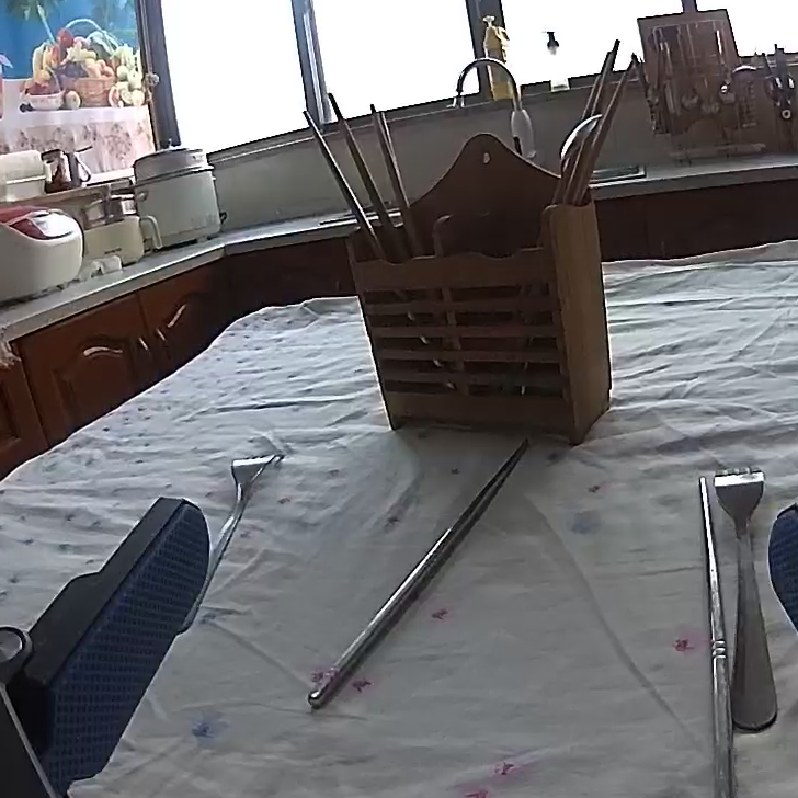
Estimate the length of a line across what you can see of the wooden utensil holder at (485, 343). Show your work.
Real size ≈ 15.6 cm
Opposite edges: (370, 342), (605, 319)
Apparent size = sqrt((605 - 370)^2 + (342 - 319)^2) = 236 px
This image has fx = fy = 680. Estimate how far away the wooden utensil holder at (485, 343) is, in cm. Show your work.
Depth = focal length * real size / apparent size = 680 * 15.6 / 236 = 44.9 cm
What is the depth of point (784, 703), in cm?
17.1
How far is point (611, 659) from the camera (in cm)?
21.4
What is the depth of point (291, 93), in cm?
231.5
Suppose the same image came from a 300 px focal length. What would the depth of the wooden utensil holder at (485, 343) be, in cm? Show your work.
Depth = focal length * real size / apparent size = 300 * 15.6 / 236 = 19.8 cm
